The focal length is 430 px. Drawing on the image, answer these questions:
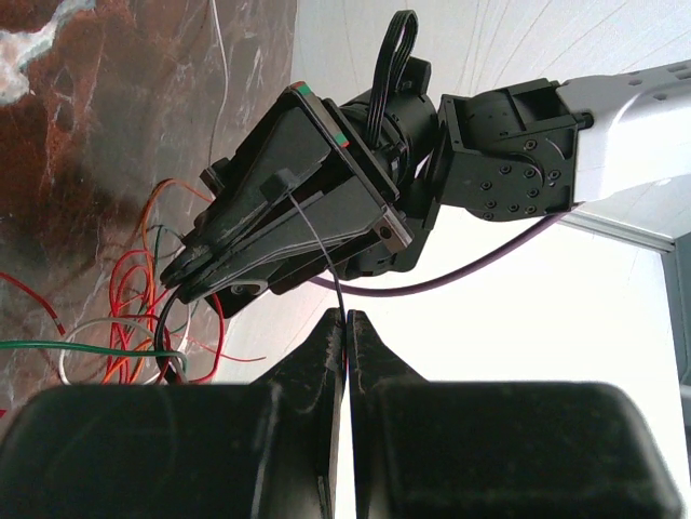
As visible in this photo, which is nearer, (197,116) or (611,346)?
(197,116)

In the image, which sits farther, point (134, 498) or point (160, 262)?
point (160, 262)

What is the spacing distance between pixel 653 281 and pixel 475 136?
0.748 metres

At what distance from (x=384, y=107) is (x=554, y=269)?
2.113 feet

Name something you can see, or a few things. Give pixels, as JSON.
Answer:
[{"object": "wires", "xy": [130, 314]}, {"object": "zip tie", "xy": [337, 285]}]

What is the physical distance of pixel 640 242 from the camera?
0.794 meters

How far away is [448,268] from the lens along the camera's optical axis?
2.401 ft

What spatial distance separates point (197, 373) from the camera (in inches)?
21.43

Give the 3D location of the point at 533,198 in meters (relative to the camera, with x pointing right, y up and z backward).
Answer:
(0.105, 0.036, -0.240)

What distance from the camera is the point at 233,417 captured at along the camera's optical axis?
0.032 meters

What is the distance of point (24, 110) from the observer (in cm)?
13.1

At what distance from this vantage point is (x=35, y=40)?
0.128 meters

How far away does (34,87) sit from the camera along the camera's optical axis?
133 millimetres

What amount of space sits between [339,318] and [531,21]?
56.5cm

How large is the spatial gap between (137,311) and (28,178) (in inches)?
5.74

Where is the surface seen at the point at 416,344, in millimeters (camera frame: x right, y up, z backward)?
(108, -130, -676)

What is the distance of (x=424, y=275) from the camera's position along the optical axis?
72.2 centimetres
